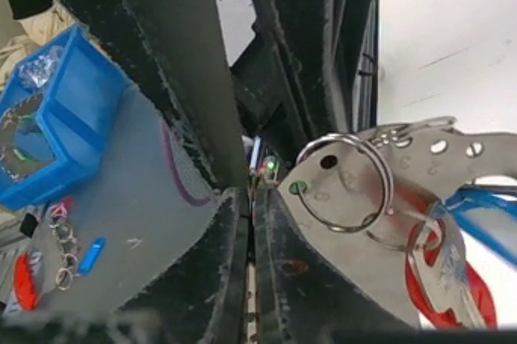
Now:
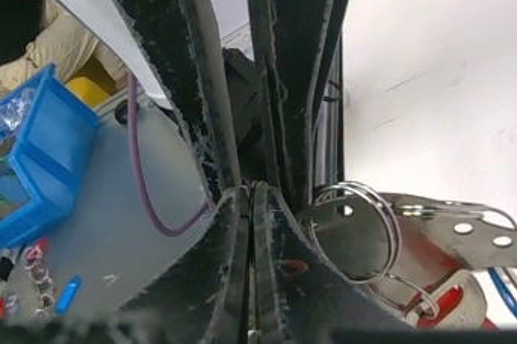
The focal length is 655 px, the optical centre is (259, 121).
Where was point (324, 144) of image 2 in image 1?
[356, 114]
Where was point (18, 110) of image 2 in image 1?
[46, 68]
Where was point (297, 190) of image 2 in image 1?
moved
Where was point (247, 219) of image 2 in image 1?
on the gripper
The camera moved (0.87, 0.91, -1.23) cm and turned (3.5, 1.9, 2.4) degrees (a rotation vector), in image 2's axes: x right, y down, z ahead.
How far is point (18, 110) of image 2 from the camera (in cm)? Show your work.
Same point in image 1: (46, 68)
Lens distortion: small
Corrected for the turn = (46, 68) rotated by (-3.5, -1.9, -2.4) degrees = (21, 117)
Shift in y = 117 − 110 = 7 px, too small to triangulate
Depth ≈ 96.4 cm
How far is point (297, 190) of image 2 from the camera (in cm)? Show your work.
Same point in image 1: it moved, so can't triangulate
Depth ≈ 15.4 cm
